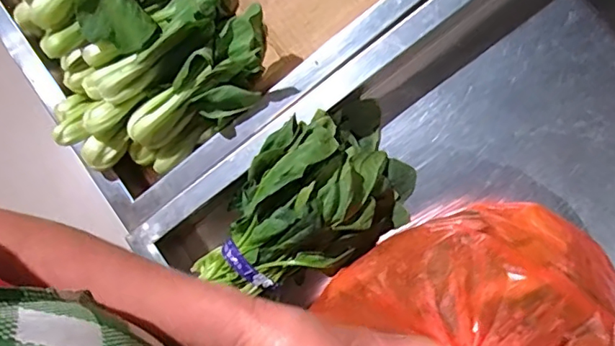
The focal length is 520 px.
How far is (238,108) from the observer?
1.768ft

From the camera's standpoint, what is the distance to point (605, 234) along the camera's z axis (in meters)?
0.528

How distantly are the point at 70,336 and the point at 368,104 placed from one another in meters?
0.421

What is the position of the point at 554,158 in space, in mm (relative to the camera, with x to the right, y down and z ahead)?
(254, -14, 537)

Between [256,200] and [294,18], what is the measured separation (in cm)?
21.7

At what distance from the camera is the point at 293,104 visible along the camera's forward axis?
53.4 cm

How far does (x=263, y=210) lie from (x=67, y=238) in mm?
207

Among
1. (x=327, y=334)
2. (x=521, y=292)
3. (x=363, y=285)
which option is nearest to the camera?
(x=327, y=334)

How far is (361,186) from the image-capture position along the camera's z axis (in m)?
0.523

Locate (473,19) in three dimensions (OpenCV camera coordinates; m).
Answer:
(0.181, -0.168, 0.571)

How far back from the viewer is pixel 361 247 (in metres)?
0.548

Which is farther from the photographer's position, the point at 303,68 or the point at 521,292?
the point at 303,68

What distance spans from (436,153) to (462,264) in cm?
19.9

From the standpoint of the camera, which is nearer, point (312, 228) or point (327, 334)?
point (327, 334)

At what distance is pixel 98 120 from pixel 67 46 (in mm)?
85

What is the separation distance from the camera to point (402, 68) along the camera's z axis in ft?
1.887

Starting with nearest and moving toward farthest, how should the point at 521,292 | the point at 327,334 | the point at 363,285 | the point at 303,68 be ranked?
the point at 327,334, the point at 521,292, the point at 363,285, the point at 303,68

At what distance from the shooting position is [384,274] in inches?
17.89

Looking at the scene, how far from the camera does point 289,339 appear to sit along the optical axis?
1.025 ft

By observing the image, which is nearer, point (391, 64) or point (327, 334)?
point (327, 334)

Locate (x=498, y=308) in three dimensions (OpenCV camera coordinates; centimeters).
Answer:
(13.1, 9.2, 35.8)

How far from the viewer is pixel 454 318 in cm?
36.7

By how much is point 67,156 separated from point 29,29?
4.701ft
